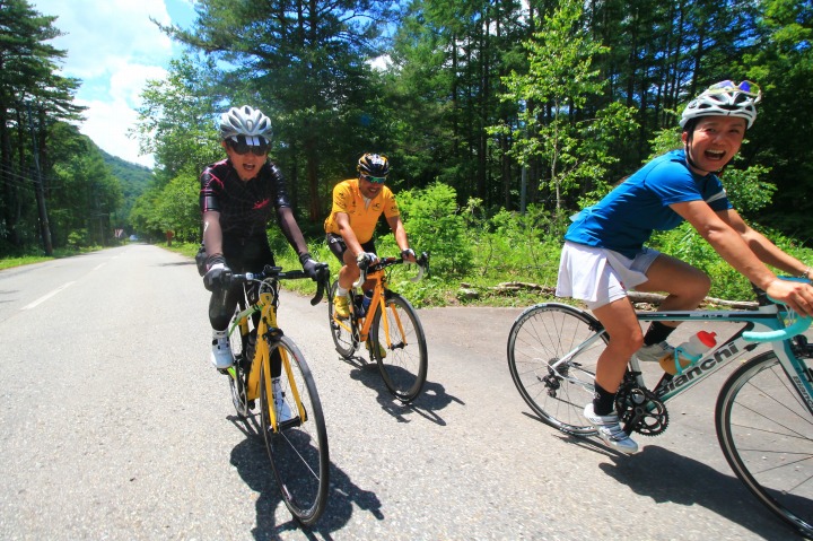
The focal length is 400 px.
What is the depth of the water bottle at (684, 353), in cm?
241.8
